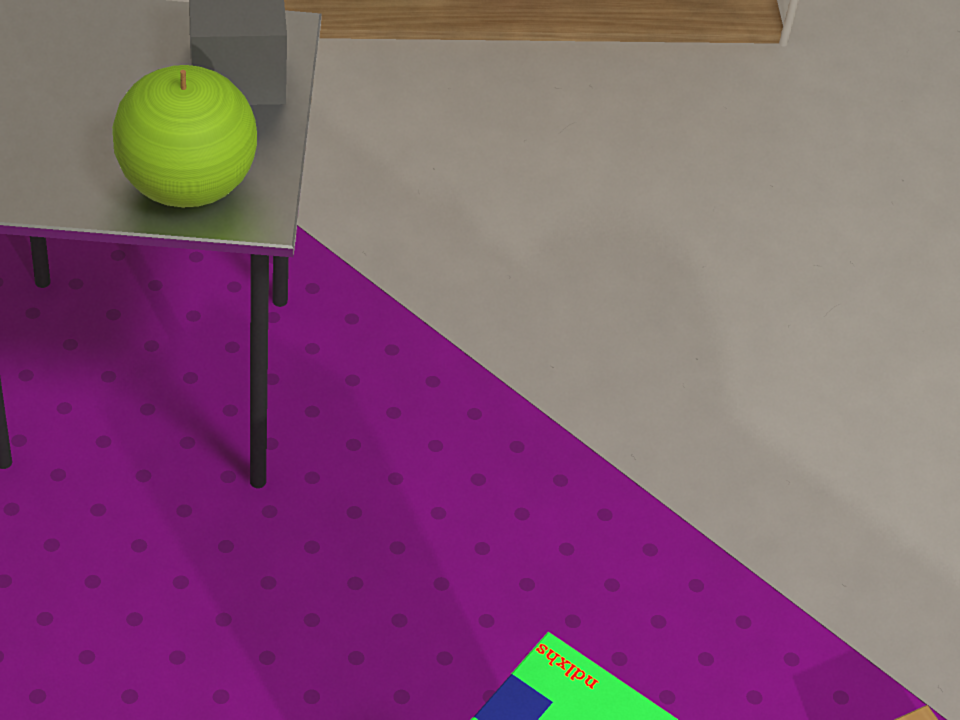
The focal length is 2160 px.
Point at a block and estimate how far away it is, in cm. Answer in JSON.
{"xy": [242, 45], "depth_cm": 102.5}
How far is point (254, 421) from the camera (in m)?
1.122
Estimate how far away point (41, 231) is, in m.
0.997
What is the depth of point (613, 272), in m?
2.201
